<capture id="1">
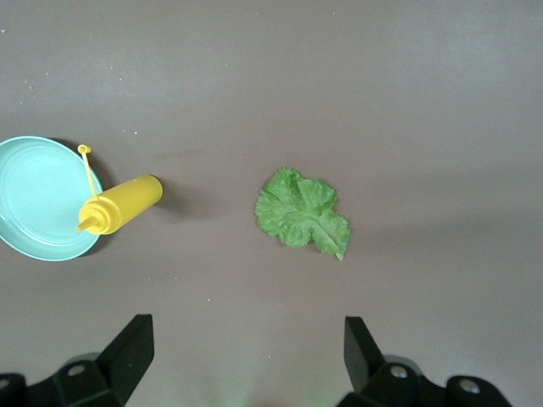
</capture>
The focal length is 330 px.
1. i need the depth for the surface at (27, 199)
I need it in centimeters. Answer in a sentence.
It's about 52.0cm away.
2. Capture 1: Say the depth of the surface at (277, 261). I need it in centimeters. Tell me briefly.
Approximately 53.3cm.
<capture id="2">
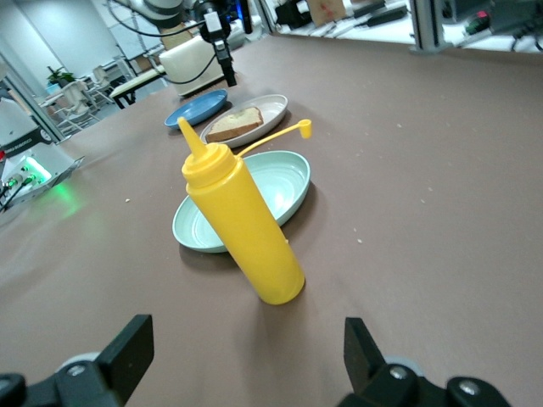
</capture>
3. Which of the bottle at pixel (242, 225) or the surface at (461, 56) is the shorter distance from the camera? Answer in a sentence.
The bottle at pixel (242, 225) is closer.
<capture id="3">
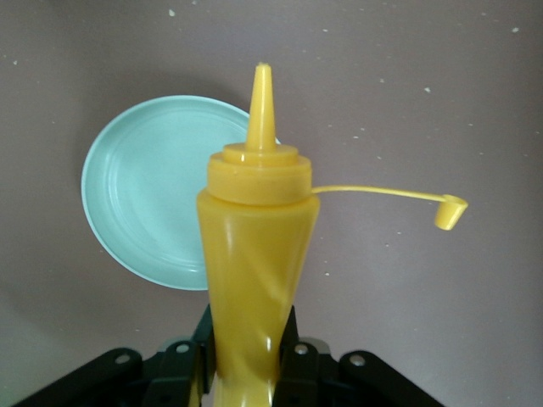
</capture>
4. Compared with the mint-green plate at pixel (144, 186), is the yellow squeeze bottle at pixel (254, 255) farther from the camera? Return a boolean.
False
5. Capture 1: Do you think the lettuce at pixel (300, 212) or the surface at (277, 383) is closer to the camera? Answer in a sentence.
The lettuce at pixel (300, 212) is closer to the camera.
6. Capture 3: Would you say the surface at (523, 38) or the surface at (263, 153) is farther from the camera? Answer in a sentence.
The surface at (523, 38) is deeper.
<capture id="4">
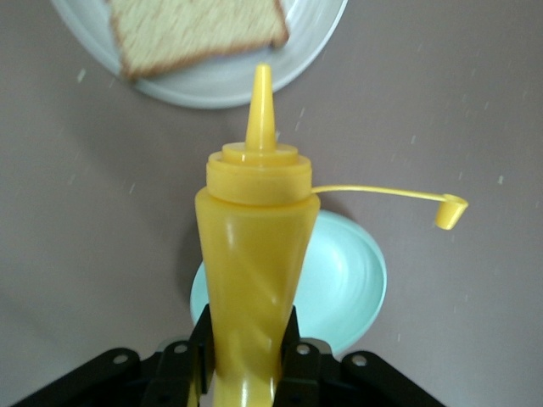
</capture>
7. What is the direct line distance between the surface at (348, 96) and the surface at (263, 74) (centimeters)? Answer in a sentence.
My estimate is 18.4cm.
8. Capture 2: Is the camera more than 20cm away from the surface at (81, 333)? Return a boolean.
True
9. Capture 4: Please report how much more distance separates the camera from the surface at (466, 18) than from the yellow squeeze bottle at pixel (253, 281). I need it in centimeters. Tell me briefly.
14.9cm farther.
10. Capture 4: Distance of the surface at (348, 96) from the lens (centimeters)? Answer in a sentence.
It's roughly 27.5cm from the lens.
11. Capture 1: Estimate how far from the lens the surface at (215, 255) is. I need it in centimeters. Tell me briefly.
Looks like 53.6cm.
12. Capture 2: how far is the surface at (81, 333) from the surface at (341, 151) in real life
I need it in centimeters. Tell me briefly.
Just about 40.4cm.
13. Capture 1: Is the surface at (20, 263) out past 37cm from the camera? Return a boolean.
True
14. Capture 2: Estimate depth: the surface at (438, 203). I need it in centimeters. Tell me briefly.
Depth: 31.9cm.
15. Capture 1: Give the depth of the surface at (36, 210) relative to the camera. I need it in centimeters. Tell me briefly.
Estimated at 52.5cm.
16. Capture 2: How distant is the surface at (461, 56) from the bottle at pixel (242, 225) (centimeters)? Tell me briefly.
Around 54.5cm, point to point.
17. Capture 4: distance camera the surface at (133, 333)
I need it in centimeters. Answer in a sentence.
It's about 35.4cm away.
